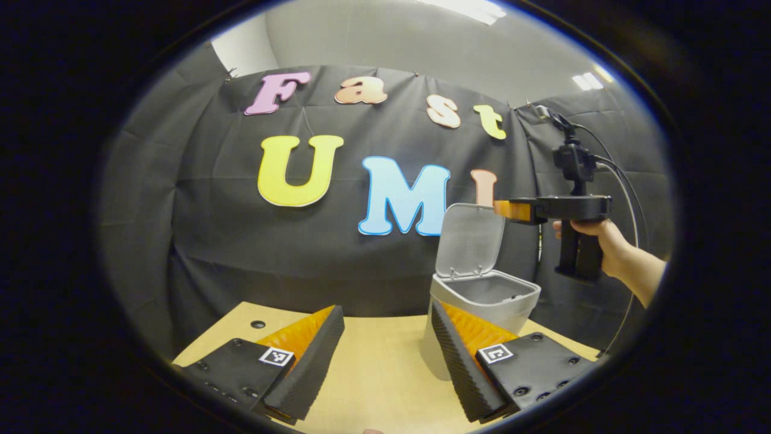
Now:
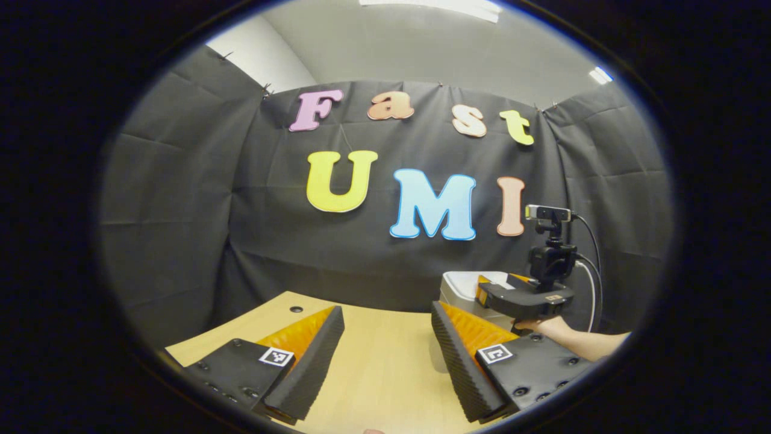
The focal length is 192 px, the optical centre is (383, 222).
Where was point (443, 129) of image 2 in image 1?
[417, 117]
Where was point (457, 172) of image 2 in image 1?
[431, 163]
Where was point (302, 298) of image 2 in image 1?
[262, 310]
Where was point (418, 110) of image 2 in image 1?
[391, 96]
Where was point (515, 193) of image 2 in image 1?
[488, 186]
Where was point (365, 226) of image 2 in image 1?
[329, 223]
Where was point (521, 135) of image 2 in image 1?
[494, 129]
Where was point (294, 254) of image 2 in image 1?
[246, 259]
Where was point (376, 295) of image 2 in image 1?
[346, 302]
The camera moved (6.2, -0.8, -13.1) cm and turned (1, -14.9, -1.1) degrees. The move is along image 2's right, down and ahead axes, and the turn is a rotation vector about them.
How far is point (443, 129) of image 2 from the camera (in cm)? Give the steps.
Same point in image 1: (417, 117)
Lens distortion: too large to triangulate
Estimated depth ≈ 90.9 cm
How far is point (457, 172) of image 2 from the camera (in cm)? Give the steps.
Same point in image 1: (431, 163)
Lens distortion: too large to triangulate
Estimated depth ≈ 89.9 cm
